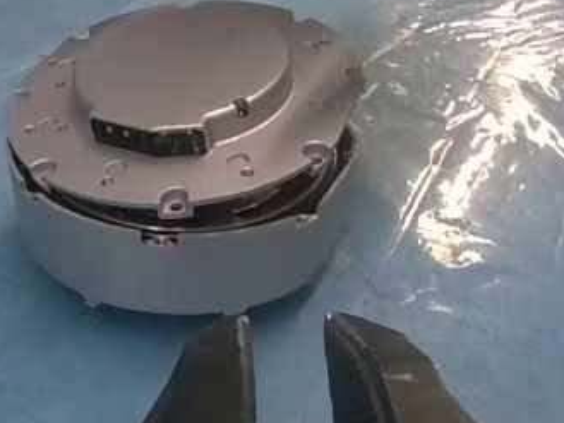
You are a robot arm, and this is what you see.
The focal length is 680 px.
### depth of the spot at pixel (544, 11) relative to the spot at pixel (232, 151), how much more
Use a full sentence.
Measured from the camera, the spot at pixel (544, 11) sits behind the spot at pixel (232, 151) by 21.4 cm.

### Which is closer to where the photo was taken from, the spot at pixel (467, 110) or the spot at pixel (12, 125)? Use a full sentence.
Between the spot at pixel (12, 125) and the spot at pixel (467, 110), the nearer to the camera turns out to be the spot at pixel (12, 125).

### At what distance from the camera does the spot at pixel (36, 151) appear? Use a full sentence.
The distance from the camera to the spot at pixel (36, 151) is 15.1 cm.

